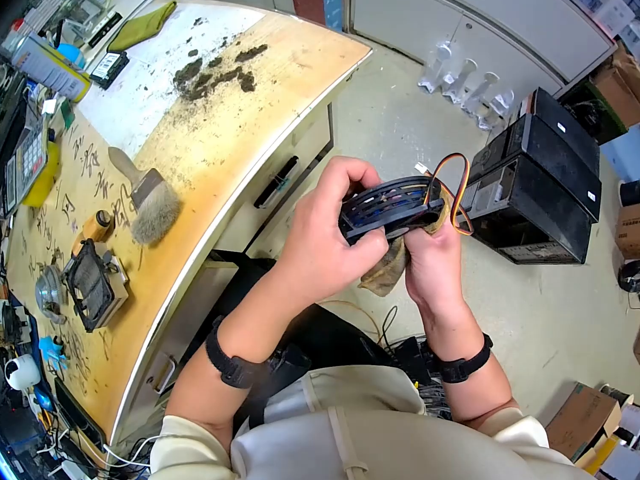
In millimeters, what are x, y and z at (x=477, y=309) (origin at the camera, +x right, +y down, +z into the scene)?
(655, 287, 924)

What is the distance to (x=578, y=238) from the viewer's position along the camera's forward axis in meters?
0.506

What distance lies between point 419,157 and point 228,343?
3.259ft

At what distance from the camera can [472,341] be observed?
8.79 inches

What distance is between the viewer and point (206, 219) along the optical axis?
0.832 ft

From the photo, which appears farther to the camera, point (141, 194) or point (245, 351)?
point (141, 194)

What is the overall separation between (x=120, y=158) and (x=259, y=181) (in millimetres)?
220

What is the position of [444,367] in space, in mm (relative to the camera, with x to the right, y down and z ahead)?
(136, 140, 240)

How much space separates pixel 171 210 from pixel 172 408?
0.218 metres

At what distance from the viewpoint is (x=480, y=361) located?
0.745 feet

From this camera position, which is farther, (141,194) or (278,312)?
(141,194)

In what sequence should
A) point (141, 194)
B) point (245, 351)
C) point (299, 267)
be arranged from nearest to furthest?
point (299, 267) < point (245, 351) < point (141, 194)

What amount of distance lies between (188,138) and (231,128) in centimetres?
5.7

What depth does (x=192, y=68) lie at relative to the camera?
0.270 meters

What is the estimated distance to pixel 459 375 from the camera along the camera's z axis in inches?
9.01

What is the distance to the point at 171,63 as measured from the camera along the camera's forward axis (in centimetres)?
27.7

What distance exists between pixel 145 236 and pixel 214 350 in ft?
0.447

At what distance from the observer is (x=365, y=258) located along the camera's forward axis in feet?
0.591

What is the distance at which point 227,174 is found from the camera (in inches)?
10.10

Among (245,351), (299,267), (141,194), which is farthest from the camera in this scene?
(141,194)

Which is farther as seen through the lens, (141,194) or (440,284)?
(141,194)

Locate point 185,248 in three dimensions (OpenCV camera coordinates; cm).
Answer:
(-14.5, 0.7, 25.3)

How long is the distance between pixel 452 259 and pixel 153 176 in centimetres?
32.4
